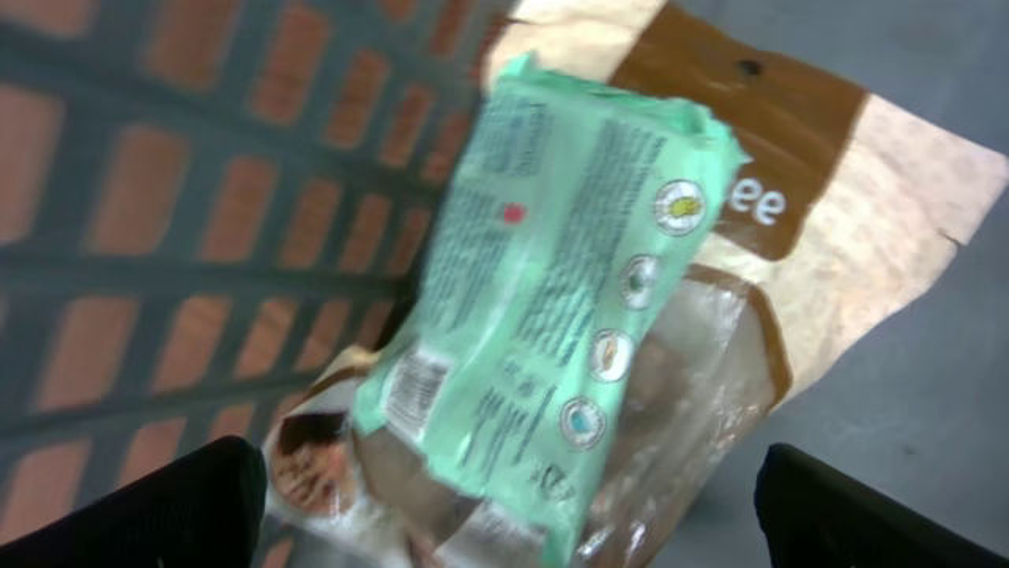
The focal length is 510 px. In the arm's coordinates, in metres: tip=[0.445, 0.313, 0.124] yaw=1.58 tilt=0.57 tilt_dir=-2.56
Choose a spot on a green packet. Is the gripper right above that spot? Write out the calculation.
Green packet: at (601, 164)
Where the gripper would land: (546, 423)
Error right in the picture: about 0.013 m
Error up in the picture: about 0.064 m
Picture right, in the arm's axes = (cos(yaw), sin(yaw)) = (cos(1.58), sin(1.58)) = (-0.009, 1.000)
Picture up, in the arm's axes = (-sin(yaw), cos(yaw)) = (-1.000, -0.009)
Move = error right * picture right + error up * picture up = 0.013 * (-0.009, 1.000) + 0.064 * (-1.000, -0.009) = (-0.064, 0.012) m
Goal = tip + move = (0.445, 0.313) + (-0.064, 0.012) = (0.381, 0.325) m
Distance to move = sqrt((-0.064)^2 + 0.012^2) = 0.065 m
Lined up (within 0.02 m)? 0.065 >= 0.02, so no
